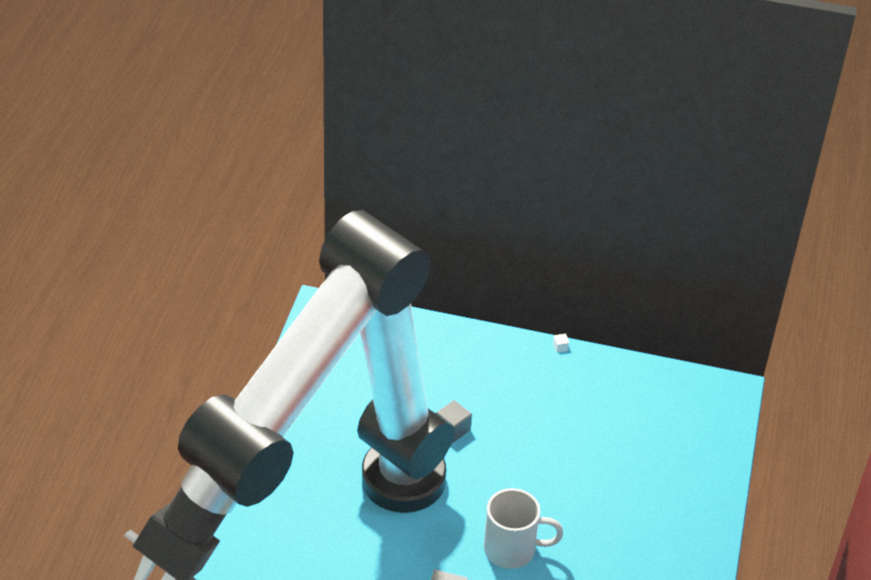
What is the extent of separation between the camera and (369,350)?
2.263 m

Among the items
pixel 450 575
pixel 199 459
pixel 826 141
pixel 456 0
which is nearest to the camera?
pixel 199 459

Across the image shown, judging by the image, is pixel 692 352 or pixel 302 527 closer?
pixel 302 527

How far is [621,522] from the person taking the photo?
8.225 feet

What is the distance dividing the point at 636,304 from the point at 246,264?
143.3 cm

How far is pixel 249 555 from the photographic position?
2437mm

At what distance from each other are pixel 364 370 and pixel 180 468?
1.070 metres

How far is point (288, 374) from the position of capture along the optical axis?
207.5 centimetres

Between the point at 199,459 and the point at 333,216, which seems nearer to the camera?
the point at 199,459

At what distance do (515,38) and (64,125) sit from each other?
7.021 ft

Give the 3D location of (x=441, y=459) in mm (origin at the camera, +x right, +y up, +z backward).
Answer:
(8, -245, -2483)

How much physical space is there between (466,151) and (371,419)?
0.541 meters

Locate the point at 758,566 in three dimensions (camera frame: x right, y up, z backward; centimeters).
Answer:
(66.2, -56.7, -352.7)

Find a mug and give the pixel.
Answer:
(514, 528)

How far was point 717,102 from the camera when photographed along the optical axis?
8.503 ft

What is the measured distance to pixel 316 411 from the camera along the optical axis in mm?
2636

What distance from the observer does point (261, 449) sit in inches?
79.60

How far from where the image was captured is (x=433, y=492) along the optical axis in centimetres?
249.3
